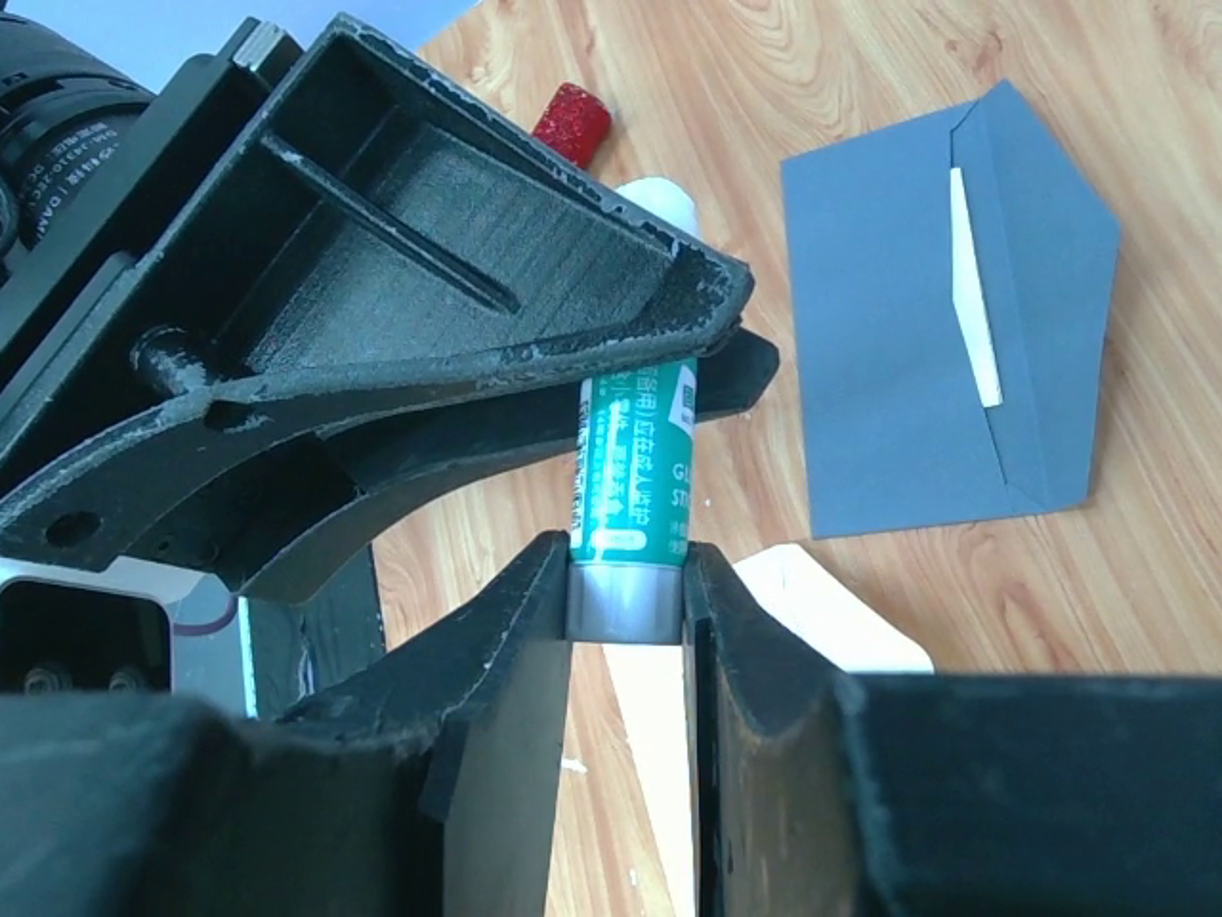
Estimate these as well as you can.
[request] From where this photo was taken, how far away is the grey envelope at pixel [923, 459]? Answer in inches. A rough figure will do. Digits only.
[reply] 16
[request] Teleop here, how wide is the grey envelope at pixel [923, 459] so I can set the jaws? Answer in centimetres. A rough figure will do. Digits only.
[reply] 15
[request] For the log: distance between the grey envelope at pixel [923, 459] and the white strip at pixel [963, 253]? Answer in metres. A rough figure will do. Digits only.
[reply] 0.11
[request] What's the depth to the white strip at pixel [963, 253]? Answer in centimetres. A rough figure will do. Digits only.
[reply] 41
